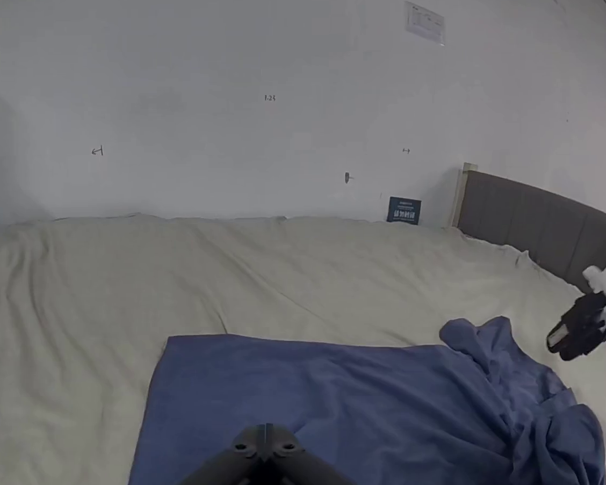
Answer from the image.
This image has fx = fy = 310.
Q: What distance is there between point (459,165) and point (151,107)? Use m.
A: 1.359 metres
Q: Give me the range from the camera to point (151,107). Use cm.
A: 95.6 centimetres
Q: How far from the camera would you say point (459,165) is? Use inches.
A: 54.4 inches
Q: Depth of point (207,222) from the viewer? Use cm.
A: 95.3 centimetres
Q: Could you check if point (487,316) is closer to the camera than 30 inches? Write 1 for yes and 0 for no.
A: 1
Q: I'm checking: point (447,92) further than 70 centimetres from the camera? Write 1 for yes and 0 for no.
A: 1
